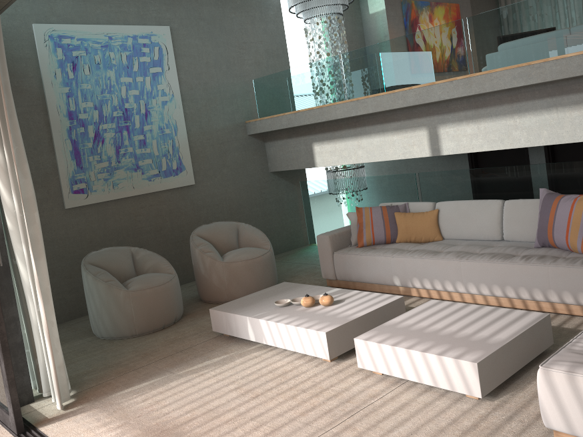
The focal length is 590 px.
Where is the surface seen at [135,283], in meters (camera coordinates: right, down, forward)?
(-1.49, 0.62, 5.65)

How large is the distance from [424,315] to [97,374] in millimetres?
2596

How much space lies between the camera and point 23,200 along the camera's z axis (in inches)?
157

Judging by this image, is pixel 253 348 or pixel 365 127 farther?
pixel 365 127

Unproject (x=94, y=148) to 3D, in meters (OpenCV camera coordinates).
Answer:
(-2.27, -0.81, 6.71)

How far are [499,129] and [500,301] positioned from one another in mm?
1839

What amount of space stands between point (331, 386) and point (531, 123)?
329 centimetres

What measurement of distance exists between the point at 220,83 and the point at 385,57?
97.2 inches

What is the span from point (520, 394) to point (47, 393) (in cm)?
324

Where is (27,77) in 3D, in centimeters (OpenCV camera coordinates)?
(-286, -153, 623)

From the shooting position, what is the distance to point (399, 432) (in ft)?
10.5

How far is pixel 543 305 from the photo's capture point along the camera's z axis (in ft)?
15.2

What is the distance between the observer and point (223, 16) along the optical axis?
7.95 metres

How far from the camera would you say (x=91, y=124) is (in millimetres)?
6678

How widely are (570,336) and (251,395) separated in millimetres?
2195

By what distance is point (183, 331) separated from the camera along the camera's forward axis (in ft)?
18.1

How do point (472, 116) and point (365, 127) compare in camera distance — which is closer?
point (472, 116)

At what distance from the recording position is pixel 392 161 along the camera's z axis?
8938 mm

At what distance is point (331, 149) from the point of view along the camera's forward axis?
24.7 feet

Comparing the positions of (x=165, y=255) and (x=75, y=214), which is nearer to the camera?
(x=75, y=214)

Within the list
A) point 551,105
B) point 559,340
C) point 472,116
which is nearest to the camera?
point 559,340

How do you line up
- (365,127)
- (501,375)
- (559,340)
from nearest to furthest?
(501,375) → (559,340) → (365,127)

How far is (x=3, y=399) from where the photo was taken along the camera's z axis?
402 cm
